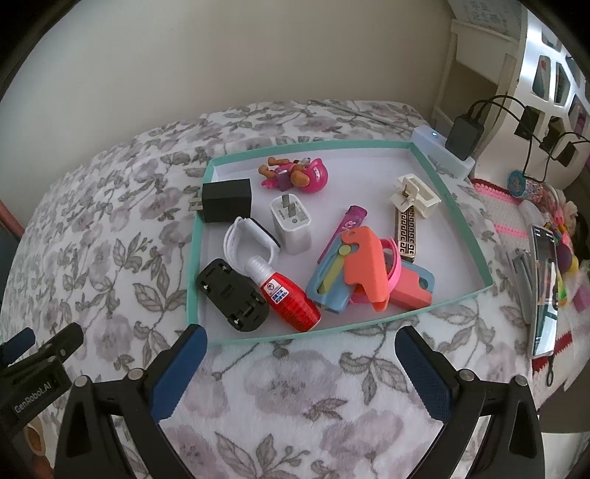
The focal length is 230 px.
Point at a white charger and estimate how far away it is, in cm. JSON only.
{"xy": [291, 225], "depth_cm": 18.9}
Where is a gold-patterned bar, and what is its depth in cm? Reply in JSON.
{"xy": [406, 232], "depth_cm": 21.2}
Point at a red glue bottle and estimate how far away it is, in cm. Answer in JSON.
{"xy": [288, 299], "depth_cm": 17.4}
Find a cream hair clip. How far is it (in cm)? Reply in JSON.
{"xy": [415, 196], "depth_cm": 20.8}
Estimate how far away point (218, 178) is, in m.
0.285
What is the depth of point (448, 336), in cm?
17.7
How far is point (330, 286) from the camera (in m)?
0.172
